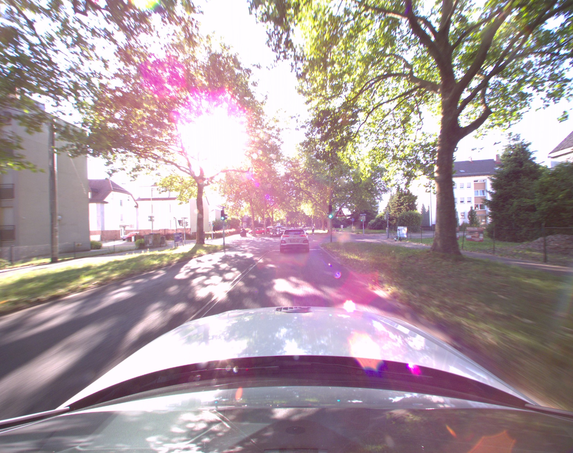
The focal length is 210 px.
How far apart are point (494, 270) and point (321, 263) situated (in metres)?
5.30

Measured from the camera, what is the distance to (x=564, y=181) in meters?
14.2

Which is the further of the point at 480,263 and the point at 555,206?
the point at 555,206

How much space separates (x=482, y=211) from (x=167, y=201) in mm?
59225

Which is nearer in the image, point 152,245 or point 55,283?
point 55,283

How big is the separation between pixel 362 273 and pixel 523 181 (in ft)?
65.1

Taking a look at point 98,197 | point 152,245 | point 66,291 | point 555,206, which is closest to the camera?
point 66,291

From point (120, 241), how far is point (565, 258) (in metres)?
51.0

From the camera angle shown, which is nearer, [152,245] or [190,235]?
[152,245]

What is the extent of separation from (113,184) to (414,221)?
195 feet

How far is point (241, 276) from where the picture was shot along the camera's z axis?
22.5ft

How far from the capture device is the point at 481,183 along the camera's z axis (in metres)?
40.7

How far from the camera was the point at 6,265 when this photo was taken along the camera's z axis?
10656mm

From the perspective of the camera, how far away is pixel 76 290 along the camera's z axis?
545 cm

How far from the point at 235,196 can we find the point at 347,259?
3775 centimetres

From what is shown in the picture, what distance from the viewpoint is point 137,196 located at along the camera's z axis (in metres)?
40.3

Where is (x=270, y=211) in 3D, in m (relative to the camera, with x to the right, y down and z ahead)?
(-5.35, -3.73, 58.44)

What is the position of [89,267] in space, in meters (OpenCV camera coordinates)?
(-7.98, 1.66, 8.51)

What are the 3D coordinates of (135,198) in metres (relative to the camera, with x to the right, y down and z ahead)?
(-28.79, -4.87, 39.82)

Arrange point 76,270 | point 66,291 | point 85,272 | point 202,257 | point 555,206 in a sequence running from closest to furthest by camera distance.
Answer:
point 66,291 → point 85,272 → point 76,270 → point 202,257 → point 555,206

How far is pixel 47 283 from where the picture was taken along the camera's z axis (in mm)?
5775

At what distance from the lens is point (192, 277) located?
6.83 m

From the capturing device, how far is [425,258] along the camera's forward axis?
7.74 m
